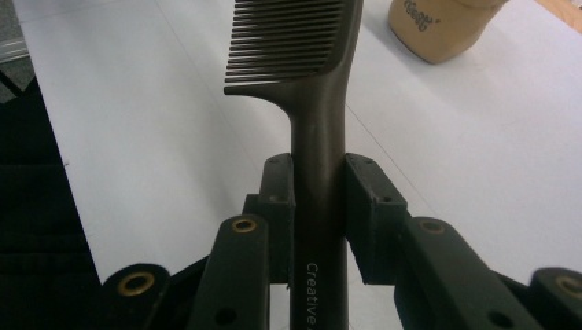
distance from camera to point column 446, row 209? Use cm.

Around 21cm.

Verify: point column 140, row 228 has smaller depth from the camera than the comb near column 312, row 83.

Nope.

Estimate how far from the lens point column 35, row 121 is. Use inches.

Around 9in.

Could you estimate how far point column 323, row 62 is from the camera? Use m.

Around 0.09m.

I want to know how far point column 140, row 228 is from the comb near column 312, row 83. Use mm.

Around 148mm.

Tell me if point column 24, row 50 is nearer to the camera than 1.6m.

Yep.

